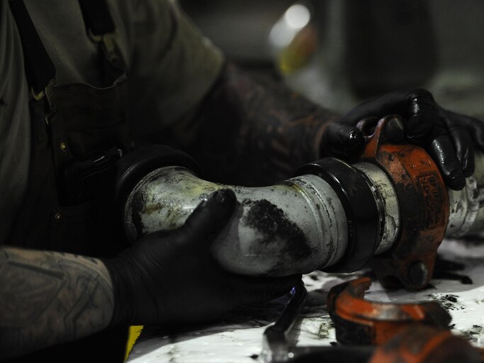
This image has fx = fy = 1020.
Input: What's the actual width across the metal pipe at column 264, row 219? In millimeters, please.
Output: 81
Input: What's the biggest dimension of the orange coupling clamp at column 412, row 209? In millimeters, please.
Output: 171
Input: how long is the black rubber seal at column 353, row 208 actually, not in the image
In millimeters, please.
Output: 105
